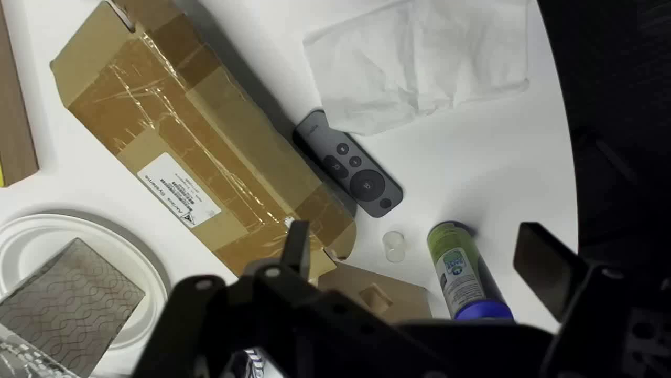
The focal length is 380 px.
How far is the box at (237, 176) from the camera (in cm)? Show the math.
Real size ≈ 31.0 cm
Edge pixels: (86, 20), (328, 270)
Apparent size = √((328 − 86)² + (270 − 20)²) = 348 px
Depth = focal length × real size ÷ apparent size = 380 × 31.0 ÷ 348 = 33.9 cm
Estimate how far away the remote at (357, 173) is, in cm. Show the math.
Real size ≈ 13.9 cm
Edge pixels: (304, 119), (391, 208)
Apparent size = √((391 − 304)² + (208 − 119)²) = 124 px
Depth = focal length × real size ÷ apparent size = 380 × 13.9 ÷ 124 = 42.6 cm
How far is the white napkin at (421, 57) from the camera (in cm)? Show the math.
Real size ≈ 20.1 cm
Edge pixels: (317, 87), (526, 27)
Apparent size = √((526 − 317)² + (87 − 27)²) = 217 px
Depth = focal length × real size ÷ apparent size = 380 × 20.1 ÷ 217 = 35.2 cm
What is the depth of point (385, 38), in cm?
36.1
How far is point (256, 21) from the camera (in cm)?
36.0
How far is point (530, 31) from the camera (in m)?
0.355
